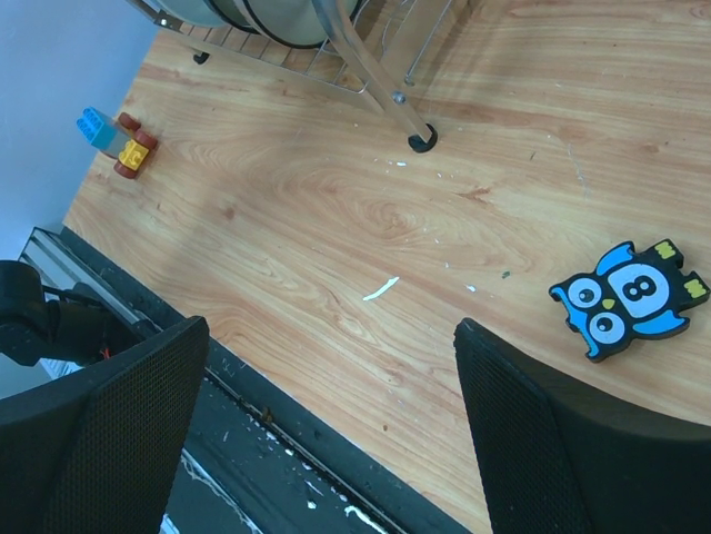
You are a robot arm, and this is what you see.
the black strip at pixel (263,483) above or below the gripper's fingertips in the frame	below
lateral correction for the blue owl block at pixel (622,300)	right
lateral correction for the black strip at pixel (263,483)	left
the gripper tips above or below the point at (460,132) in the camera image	below
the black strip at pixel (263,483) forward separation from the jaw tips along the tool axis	1.2 inches
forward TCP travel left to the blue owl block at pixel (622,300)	2.9 inches
